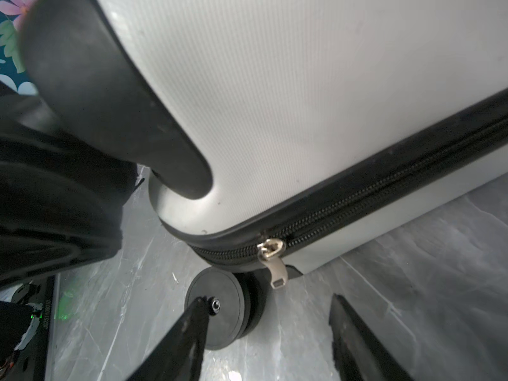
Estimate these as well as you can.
The black zipper at pixel (x=319, y=223) right of hand?
A. Yes B. No

A. Yes

Is the luggage at pixel (x=309, y=119) at a distance of more than 0.17 meters from the gripper's fingertips, in a straight line?
A. Yes B. No

B. No

Which direction in the image, down or up, should the luggage at pixel (x=309, y=119) be moved toward the black zipper at pixel (x=319, y=223)?
A. up B. down

B. down

